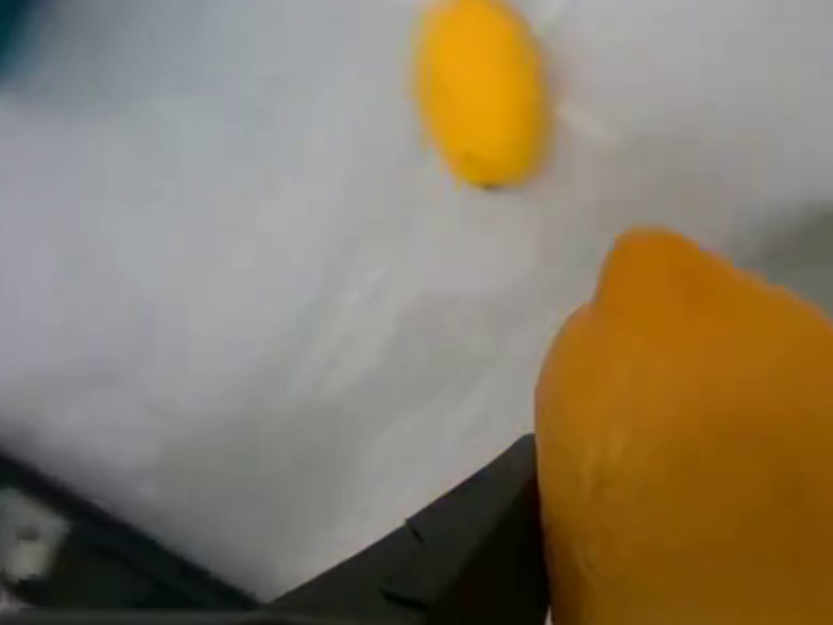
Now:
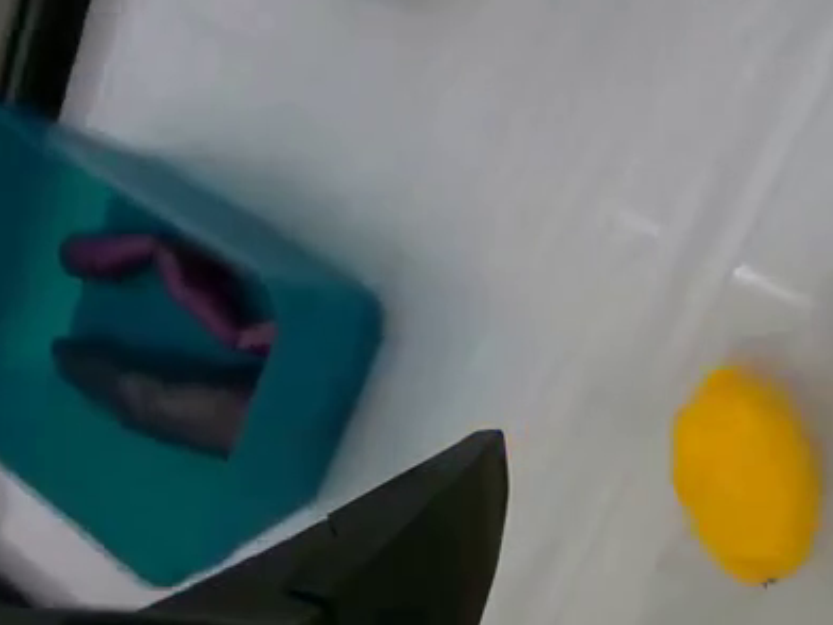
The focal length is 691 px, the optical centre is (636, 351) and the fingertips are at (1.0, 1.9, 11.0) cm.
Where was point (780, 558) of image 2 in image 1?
[505, 159]
